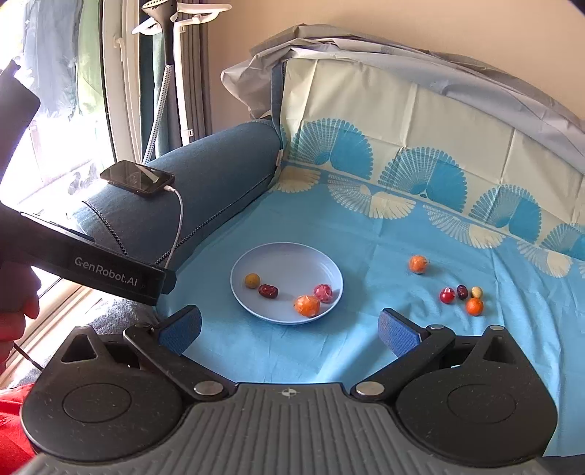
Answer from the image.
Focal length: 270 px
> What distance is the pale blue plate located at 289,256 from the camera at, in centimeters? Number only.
53.2
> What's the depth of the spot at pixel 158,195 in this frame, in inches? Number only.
17.2
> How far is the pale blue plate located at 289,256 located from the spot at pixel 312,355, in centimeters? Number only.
21.2
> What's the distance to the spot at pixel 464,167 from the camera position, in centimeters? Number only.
63.4
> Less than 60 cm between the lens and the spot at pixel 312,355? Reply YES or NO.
YES
